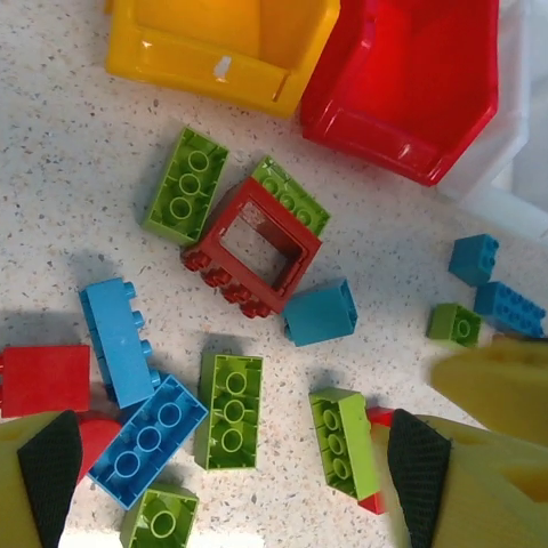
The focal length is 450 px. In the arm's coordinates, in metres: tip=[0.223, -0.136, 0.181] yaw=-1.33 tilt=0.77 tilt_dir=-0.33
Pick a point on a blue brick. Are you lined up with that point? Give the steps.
Blue brick: at (147, 441)
Going straight down, the gripper lands at: (97, 378)
Offset right in the picture ≈ 0.027 m
Offset up in the picture ≈ -0.032 m
Picture right, in the arm's axes = (cos(yaw), sin(yaw)) = (cos(-1.33), sin(-1.33)) = (0.238, -0.971)
Picture up, in the arm's axes = (-sin(yaw), cos(yaw)) = (0.971, 0.238)
Move = offset right × picture right + offset up × picture up = 0.027 × (0.238, -0.971) + (-0.032) × (0.971, 0.238) = (-0.025, -0.034) m
Target = tip + move = (0.223, -0.136) + (-0.025, -0.034) = (0.198, -0.170) m
Length of the move = √((-0.025)² + (-0.034)²) = 0.042 m
Lined up (within 0.02 m)? 0.042 ≥ 0.02, so no
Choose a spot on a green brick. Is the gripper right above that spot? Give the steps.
Green brick: at (230, 409)
Going straight down, the gripper lands at: (97, 378)
Offset right in the picture ≈ 0.077 m
Offset up in the picture ≈ -0.020 m
Picture right, in the arm's axes = (cos(yaw), sin(yaw)) = (cos(-1.33), sin(-1.33)) = (0.238, -0.971)
Picture up, in the arm's axes = (-sin(yaw), cos(yaw)) = (0.971, 0.238)
Move = offset right × picture right + offset up × picture up = 0.077 × (0.238, -0.971) + (-0.020) × (0.971, 0.238) = (-0.001, -0.080) m
Target = tip + move = (0.223, -0.136) + (-0.001, -0.080) = (0.222, -0.216) m
Length of the move = √((-0.001)² + (-0.080)²) = 0.080 m
Lined up (within 0.02 m)? 0.080 ≥ 0.02, so no
